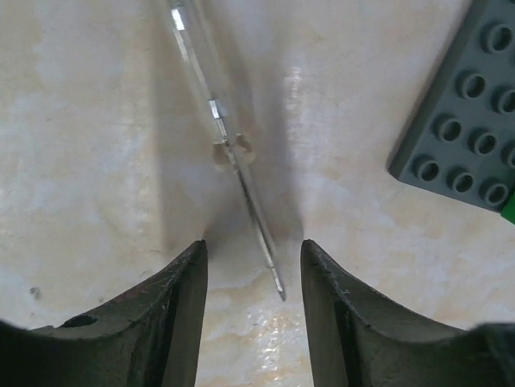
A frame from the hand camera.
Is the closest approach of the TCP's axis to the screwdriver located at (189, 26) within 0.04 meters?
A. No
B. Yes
A
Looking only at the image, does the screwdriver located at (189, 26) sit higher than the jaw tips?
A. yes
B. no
A
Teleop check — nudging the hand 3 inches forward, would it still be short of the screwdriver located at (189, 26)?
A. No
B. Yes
A
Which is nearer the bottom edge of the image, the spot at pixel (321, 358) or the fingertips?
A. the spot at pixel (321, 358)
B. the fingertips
A
